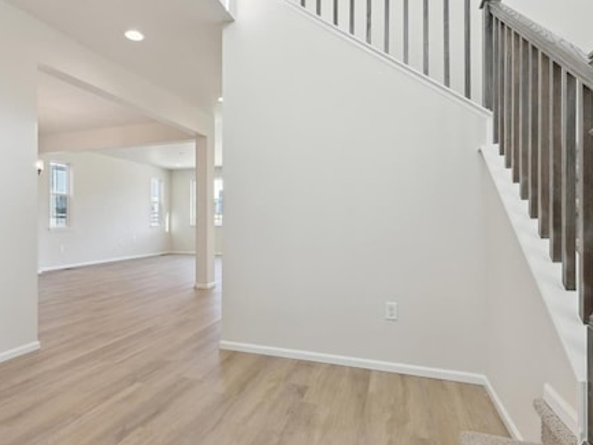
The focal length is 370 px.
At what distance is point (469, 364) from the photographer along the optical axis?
92.8 inches

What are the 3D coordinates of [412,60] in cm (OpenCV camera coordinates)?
(99, -140, 332)

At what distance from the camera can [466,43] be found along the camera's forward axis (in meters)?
2.51

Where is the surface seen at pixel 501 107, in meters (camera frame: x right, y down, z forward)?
(1.12, -0.63, 2.16)

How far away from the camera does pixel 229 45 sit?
278 centimetres

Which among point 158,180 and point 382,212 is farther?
point 158,180

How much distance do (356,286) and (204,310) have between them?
2077 millimetres

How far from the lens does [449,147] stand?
7.91 ft

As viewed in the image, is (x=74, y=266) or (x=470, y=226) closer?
(x=470, y=226)

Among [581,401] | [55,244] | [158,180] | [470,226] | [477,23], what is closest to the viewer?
[581,401]

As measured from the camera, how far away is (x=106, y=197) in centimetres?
829

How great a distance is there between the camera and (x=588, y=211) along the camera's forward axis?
1102 millimetres

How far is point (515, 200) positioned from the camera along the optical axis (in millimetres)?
1852

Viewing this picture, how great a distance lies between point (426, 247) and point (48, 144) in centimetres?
663

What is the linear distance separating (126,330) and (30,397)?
4.20 ft

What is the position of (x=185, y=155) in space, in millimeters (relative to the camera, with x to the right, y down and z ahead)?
(-2591, -1548, 8451)

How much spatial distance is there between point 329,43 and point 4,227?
8.41 ft

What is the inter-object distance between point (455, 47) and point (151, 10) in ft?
8.19

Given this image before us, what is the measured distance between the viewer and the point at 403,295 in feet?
8.06

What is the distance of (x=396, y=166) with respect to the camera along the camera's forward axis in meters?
2.48

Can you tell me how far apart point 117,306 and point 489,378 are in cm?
368

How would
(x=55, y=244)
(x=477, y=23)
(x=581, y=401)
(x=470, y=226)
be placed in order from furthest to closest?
(x=55, y=244)
(x=477, y=23)
(x=470, y=226)
(x=581, y=401)

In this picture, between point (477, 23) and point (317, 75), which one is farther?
point (477, 23)
